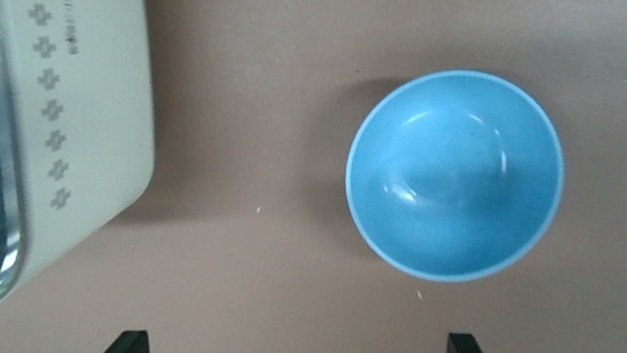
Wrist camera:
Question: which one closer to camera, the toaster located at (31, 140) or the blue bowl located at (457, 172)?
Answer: The toaster is closer.

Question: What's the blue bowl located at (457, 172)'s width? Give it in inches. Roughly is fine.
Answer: I'd estimate 5 in.

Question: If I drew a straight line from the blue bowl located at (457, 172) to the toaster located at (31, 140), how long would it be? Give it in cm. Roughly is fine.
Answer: About 26 cm, straight-line.

